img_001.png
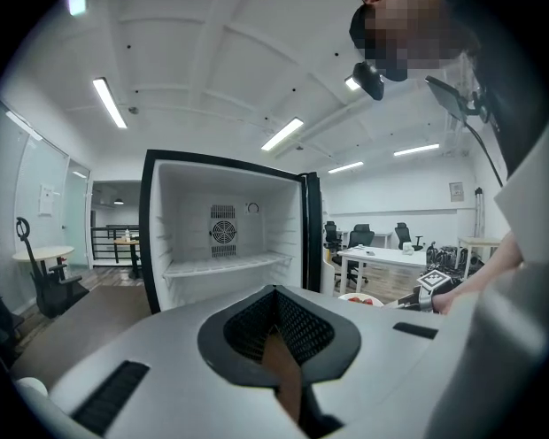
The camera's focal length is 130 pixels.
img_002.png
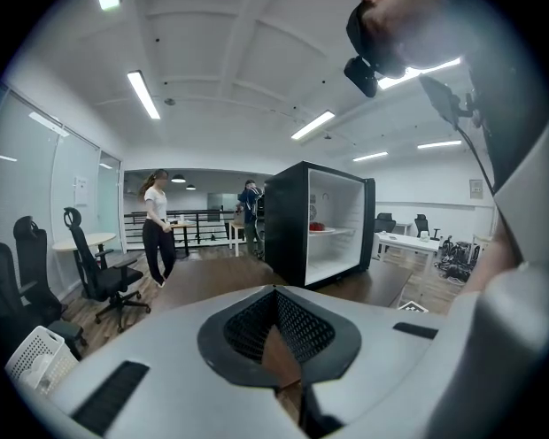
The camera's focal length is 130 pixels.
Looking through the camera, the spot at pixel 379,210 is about four hundred forty-eight centimetres away.
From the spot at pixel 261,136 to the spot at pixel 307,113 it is one hundred fifty-two centimetres.
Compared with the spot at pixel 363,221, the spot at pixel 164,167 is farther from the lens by two hundred thirteen centimetres.
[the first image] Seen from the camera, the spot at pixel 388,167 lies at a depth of three hundred sixty-five centimetres.
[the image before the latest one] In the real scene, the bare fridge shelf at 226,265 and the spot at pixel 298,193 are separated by thirty centimetres, point to point.
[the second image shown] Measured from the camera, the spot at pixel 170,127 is two hundred fifty-nine centimetres away.
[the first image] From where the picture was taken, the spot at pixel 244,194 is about fifty centimetres away.
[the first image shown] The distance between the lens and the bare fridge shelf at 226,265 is thirty-four centimetres.
